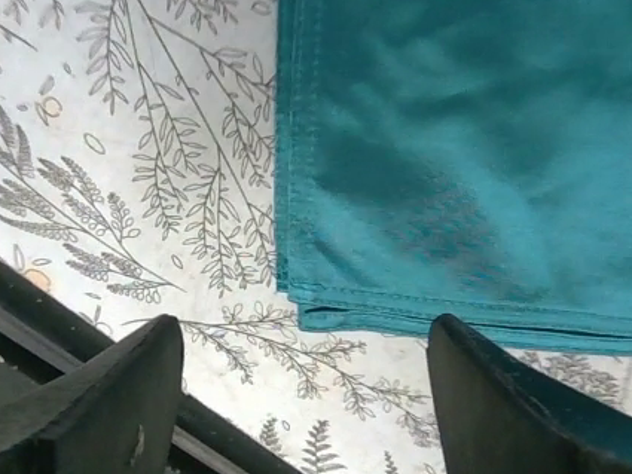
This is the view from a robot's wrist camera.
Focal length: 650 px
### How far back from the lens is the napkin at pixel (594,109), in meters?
around 0.181 m

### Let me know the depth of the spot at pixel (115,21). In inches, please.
around 7.2 in

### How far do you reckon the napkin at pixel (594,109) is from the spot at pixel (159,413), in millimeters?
around 141 mm

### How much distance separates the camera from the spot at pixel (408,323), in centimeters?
around 21.9 cm

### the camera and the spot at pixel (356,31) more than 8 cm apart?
yes

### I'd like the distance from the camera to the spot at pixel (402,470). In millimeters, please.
around 255 mm

